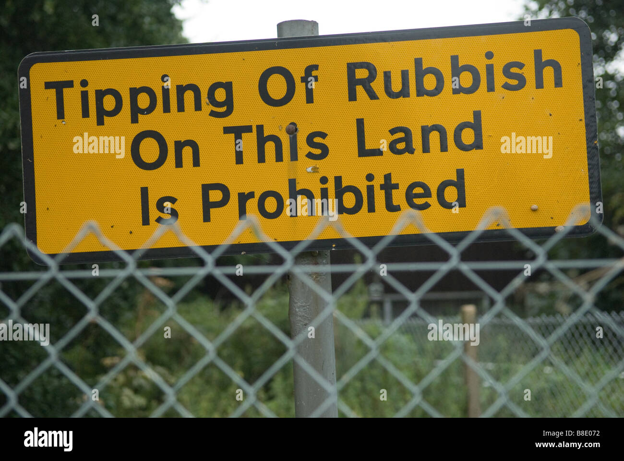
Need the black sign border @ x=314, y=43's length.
approx. 101 cm
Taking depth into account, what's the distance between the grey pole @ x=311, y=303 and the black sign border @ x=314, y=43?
approx. 46 cm
